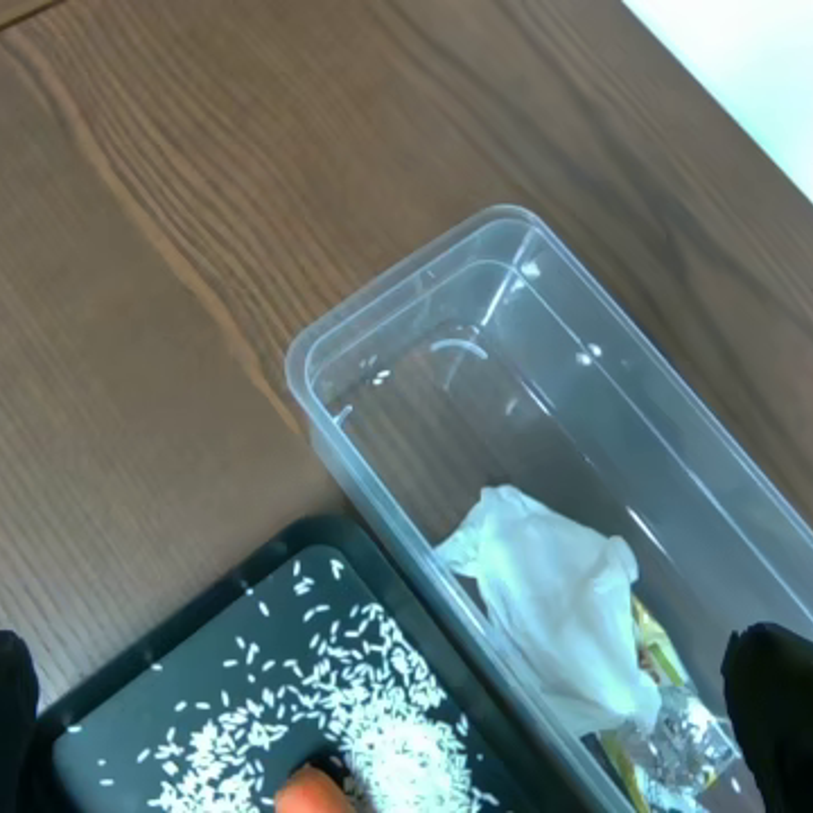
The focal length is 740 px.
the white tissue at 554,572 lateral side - right
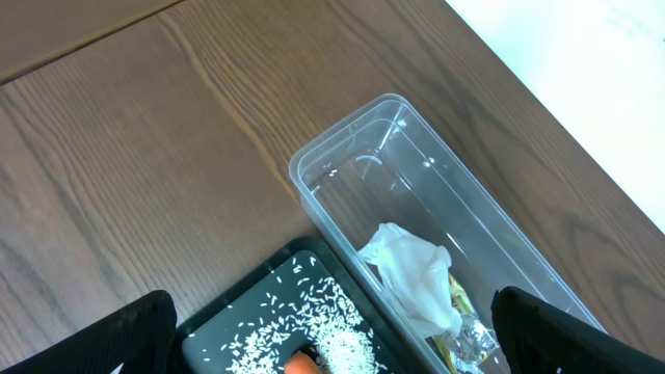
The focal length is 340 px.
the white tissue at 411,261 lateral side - right
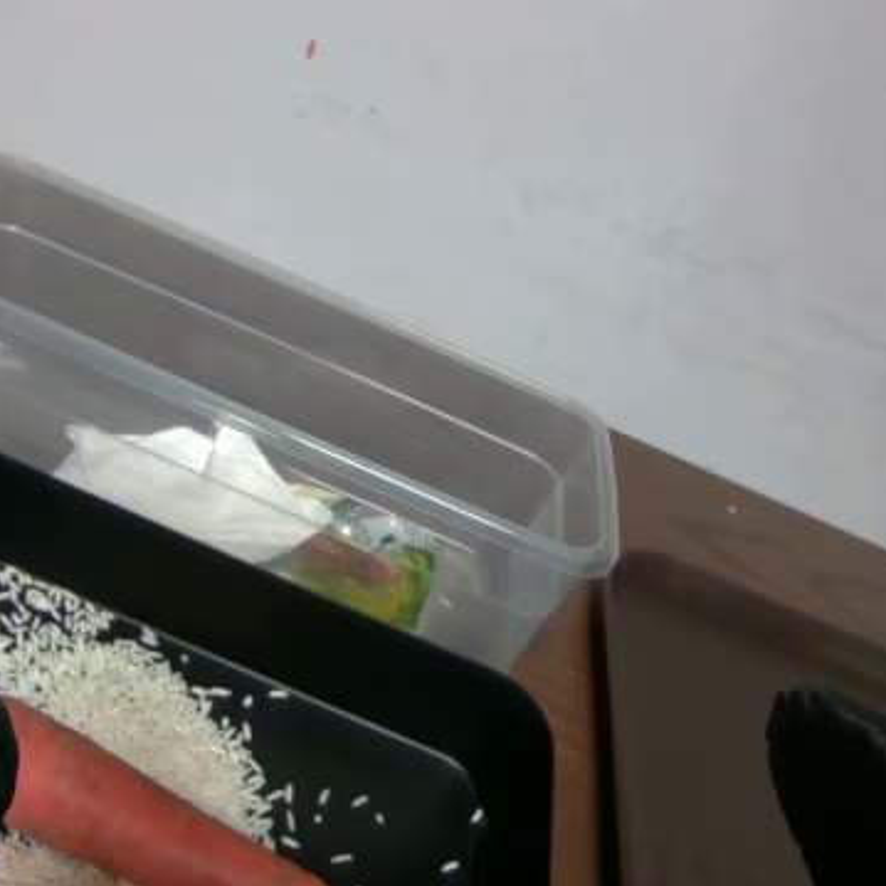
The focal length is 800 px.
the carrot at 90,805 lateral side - left
